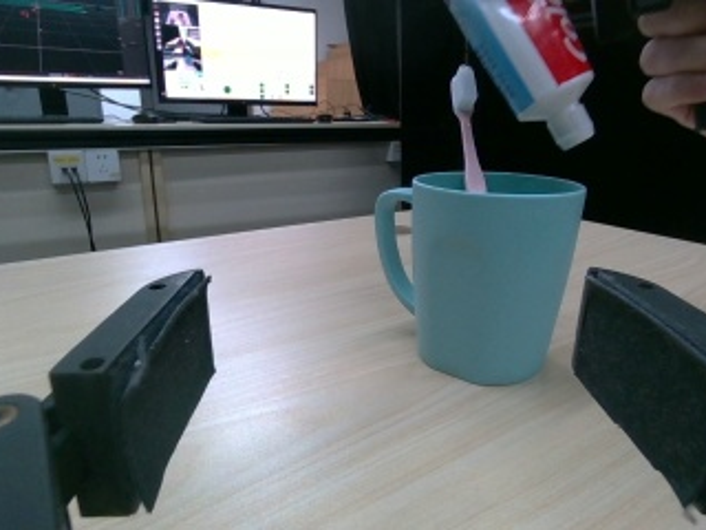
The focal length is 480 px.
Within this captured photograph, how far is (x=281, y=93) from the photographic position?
1841 millimetres

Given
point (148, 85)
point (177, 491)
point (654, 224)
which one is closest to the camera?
point (177, 491)

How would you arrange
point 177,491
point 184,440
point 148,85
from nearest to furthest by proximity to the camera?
1. point 177,491
2. point 184,440
3. point 148,85

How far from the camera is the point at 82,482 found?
64 millimetres

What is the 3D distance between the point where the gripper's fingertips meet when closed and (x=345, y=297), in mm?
253

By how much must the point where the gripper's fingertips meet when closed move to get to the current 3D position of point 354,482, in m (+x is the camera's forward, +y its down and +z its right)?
(0.070, 0.076, -0.008)

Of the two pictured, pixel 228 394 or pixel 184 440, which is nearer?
pixel 184 440

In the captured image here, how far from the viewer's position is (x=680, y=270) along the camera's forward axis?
442 millimetres

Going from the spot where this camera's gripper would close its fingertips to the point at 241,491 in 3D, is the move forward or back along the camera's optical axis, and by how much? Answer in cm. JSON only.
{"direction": "forward", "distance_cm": 6.5}

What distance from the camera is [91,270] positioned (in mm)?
418

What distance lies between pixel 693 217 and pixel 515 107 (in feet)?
3.528

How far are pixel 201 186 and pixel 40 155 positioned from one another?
43.9 cm

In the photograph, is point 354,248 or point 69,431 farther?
point 354,248

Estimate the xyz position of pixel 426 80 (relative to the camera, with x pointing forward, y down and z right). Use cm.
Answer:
(141.2, -54.3, 21.6)

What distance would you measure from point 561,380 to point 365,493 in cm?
13.3

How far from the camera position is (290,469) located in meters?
0.190

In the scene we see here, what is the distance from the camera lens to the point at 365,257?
1.532 feet

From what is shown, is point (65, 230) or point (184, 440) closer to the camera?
point (184, 440)

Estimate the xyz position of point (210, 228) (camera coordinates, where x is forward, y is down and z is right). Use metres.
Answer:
(1.560, -0.119, -0.466)

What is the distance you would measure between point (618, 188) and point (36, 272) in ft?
4.182

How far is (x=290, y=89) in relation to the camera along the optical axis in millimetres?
1853

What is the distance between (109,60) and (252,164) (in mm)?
587

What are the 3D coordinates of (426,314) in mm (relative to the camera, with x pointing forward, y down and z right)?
(258, 27, 39)

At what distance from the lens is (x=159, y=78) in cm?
164.7

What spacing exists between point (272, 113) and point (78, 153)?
2.642 ft

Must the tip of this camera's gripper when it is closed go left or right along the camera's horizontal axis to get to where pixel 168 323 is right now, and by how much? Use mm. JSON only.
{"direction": "left", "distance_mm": 38}

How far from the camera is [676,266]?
1.481ft
